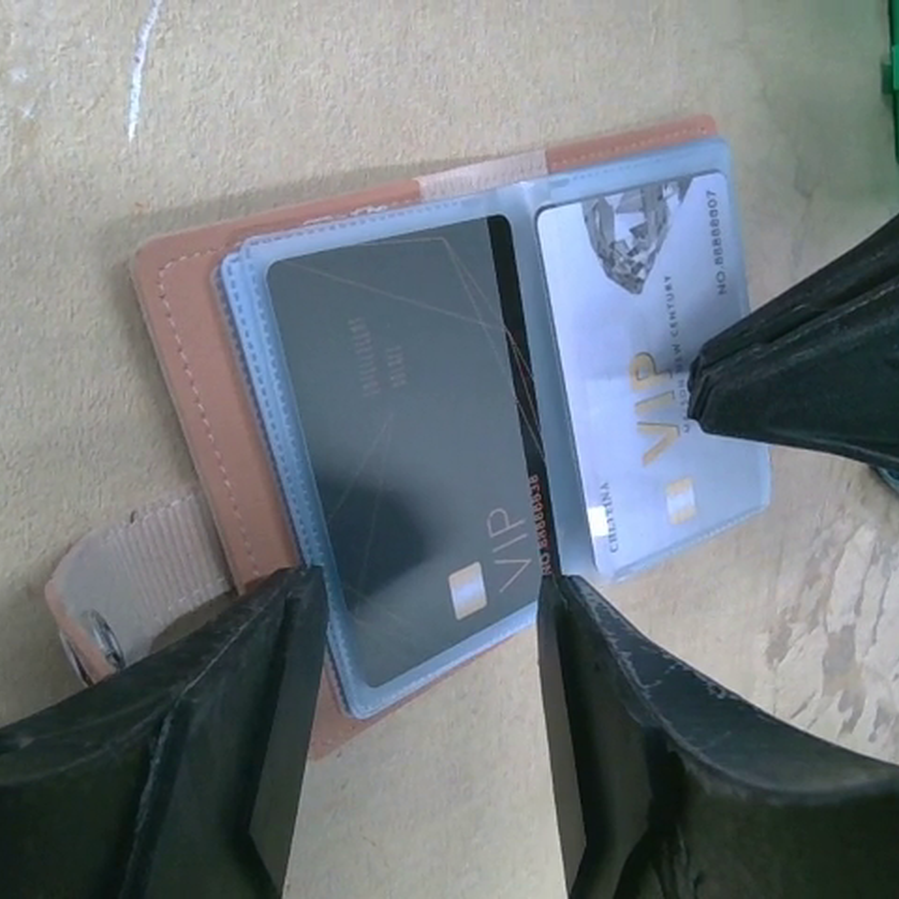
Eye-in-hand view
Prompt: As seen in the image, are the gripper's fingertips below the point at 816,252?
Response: yes

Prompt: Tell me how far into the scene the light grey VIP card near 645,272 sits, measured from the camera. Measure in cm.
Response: 18.4

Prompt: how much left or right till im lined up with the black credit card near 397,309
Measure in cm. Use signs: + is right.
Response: -0.6

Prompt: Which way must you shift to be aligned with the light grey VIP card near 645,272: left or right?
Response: right

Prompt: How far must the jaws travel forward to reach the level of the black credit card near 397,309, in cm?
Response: 4.3

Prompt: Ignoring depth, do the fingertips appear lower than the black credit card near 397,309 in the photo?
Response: yes

